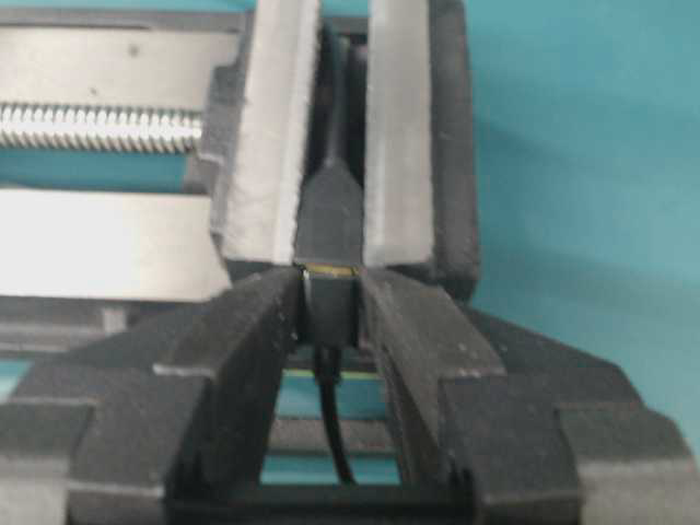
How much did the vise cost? I can't tell the vise's price from a photo.
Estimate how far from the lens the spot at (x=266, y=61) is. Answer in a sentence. The image puts the spot at (x=266, y=61) at a depth of 0.210 metres.
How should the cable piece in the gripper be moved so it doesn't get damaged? Gently, without bending or twisting it.
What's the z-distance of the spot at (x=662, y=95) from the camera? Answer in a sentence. Looking through the camera, the spot at (x=662, y=95) is about 0.290 metres away.
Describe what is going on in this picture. A dark gripper is holding a small black piece with a thin cable, lined up against another dark piece clamped between the metal jaws of a vise. The vise has a threaded screw and smooth metal rails on the left. Everything sits above a plain teal surface.
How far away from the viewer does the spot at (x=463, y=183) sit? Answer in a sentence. Looking through the camera, the spot at (x=463, y=183) is about 0.196 metres away.
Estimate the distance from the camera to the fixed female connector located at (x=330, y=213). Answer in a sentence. Seen from the camera, the fixed female connector located at (x=330, y=213) lies at a depth of 0.181 metres.
